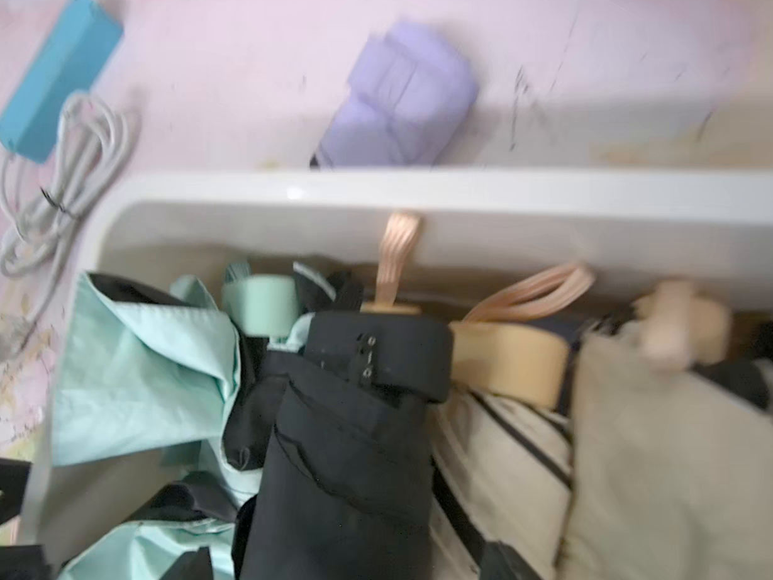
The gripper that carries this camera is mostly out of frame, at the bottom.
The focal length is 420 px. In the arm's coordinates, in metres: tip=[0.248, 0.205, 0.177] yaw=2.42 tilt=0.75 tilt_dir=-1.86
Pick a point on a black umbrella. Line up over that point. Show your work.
Black umbrella: pixel (331, 517)
Where the gripper would land: (364, 553)
Offset right in the image ~ -0.009 m
Offset up in the image ~ 0.008 m
Image right, in the arm's axes = (cos(yaw), sin(yaw)) = (cos(2.42), sin(2.42)) = (-0.751, 0.661)
Image up, in the arm's axes = (-sin(yaw), cos(yaw)) = (-0.661, -0.751)
Move = offset right * image right + offset up * image up = -0.009 * (-0.751, 0.661) + 0.008 * (-0.661, -0.751) = (0.001, -0.012) m
Target = tip + move = (0.248, 0.205) + (0.001, -0.012) = (0.249, 0.193) m
Length of the move = sqrt(0.001**2 + (-0.012)**2) = 0.012 m
Lined up before the move (within 0.02 m)? 0.012 < 0.02, so yes
